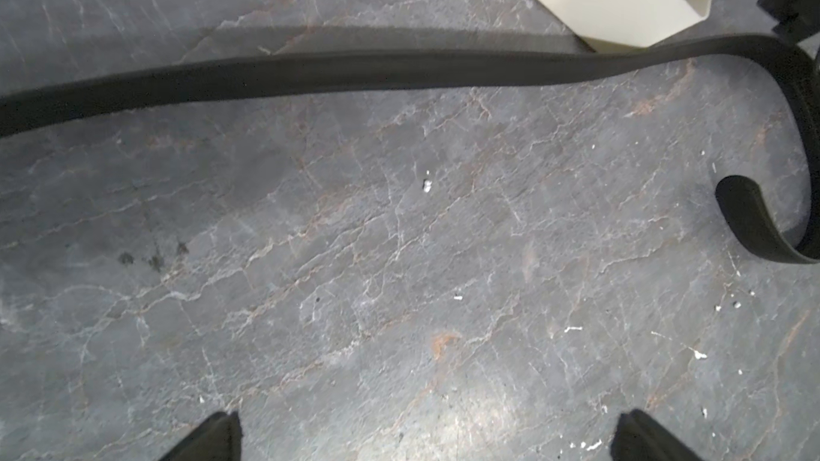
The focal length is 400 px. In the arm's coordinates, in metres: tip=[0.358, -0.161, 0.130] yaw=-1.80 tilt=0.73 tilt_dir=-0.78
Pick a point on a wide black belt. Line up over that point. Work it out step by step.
Wide black belt: pixel (486, 66)
Where the gripper would land: (322, 332)
Offset right in the image ≈ 0.096 m
Offset up in the image ≈ 0.148 m
Image right, in the arm's axes = (cos(yaw), sin(yaw)) = (cos(-1.80), sin(-1.80)) = (-0.227, -0.974)
Image up, in the arm's axes = (-sin(yaw), cos(yaw)) = (0.974, -0.227)
Move = offset right · image right + offset up · image up = 0.096 · (-0.227, -0.974) + 0.148 · (0.974, -0.227) = (0.122, -0.127) m
New position = tip + move = (0.358, -0.161) + (0.122, -0.127) = (0.480, -0.288) m
Length of the move = √(0.122² + (-0.127)²) = 0.176 m
Already lined up (within 0.02 m)? 0.176 ≥ 0.02, so no
